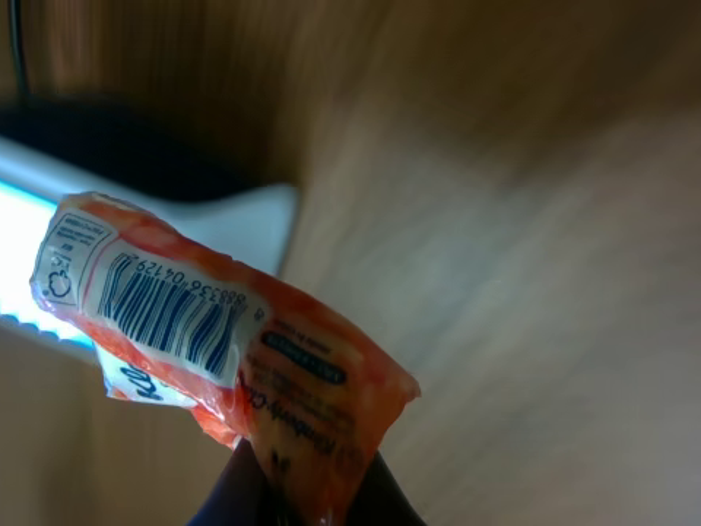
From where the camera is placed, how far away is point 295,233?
0.198m

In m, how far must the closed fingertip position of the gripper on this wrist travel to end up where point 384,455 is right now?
0.152

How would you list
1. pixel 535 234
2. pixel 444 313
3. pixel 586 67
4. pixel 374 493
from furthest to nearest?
pixel 444 313
pixel 535 234
pixel 586 67
pixel 374 493

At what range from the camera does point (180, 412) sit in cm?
33.7

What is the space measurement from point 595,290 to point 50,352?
38.7 centimetres

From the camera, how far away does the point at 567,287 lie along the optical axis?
150 millimetres

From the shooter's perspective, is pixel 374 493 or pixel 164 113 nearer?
pixel 374 493

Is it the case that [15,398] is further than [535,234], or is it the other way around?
[15,398]

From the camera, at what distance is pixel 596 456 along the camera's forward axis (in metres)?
0.171

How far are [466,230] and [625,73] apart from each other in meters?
0.060

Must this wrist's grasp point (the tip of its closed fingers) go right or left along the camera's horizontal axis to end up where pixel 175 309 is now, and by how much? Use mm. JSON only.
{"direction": "left", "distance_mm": 24}

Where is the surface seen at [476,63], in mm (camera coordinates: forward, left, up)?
(134, -35, 55)

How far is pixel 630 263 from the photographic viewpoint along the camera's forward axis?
138 mm

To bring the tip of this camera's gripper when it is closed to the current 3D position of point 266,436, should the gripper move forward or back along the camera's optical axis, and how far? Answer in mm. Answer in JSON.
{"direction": "back", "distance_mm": 22}

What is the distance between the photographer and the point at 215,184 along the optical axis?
164mm

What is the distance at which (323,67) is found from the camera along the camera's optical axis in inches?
6.19

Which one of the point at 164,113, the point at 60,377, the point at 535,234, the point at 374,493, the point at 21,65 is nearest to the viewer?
the point at 374,493

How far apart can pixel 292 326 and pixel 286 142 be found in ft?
0.370

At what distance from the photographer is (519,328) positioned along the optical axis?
0.164m

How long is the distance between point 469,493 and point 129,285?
18.3cm

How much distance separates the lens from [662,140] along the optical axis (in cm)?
12.1

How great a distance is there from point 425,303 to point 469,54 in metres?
0.086

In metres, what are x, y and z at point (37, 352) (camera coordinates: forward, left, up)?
(0.347, 0.244, -0.070)

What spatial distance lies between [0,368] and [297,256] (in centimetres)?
27.2

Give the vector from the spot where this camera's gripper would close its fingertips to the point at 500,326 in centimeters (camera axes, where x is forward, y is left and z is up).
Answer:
(7.3, -6.0, 1.3)

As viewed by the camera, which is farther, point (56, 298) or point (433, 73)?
point (433, 73)

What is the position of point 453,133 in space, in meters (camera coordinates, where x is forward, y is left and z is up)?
(0.146, -0.031, 0.039)
